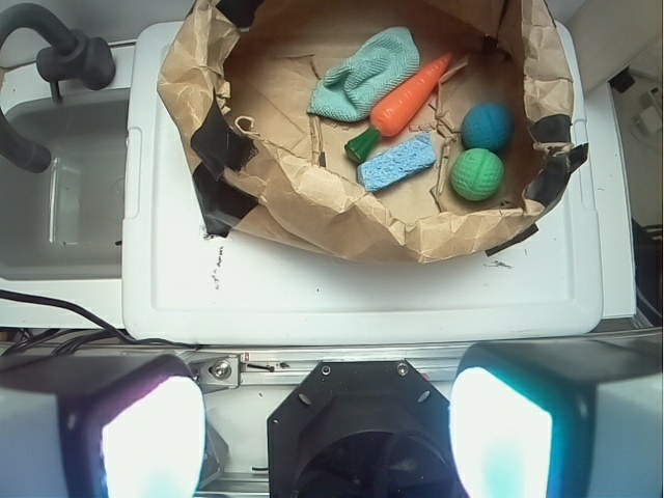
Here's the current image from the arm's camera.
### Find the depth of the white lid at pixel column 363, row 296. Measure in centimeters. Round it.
28 centimeters

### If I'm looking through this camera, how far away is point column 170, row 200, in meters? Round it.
0.29 meters

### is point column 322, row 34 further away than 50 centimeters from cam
nope

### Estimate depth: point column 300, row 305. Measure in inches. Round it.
11 inches

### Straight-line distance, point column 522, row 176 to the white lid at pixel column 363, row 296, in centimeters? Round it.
15 centimeters

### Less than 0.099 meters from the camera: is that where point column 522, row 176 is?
nope

